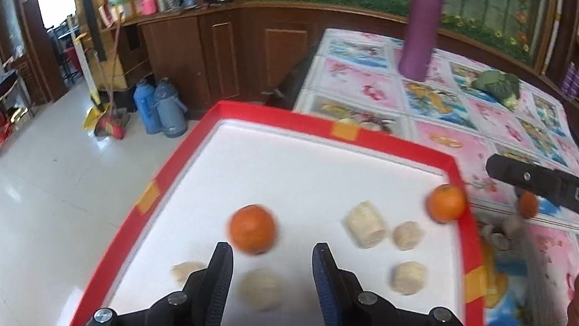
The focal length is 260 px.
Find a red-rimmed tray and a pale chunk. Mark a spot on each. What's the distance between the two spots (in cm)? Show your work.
Red-rimmed tray: at (175, 166), depth ≈ 21.2 cm
Pale chunk: at (260, 290), depth ≈ 15.4 cm
Gap across the image ≈ 11.2 cm
Depth gap = 21.2 − 15.4 = 5.8 cm
Distance = √(gap across the image² + depth gap²) = √(11.2² + 5.8²) = 12.6 cm
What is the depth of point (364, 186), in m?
0.23
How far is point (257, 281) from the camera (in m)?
0.16
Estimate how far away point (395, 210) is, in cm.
20.8
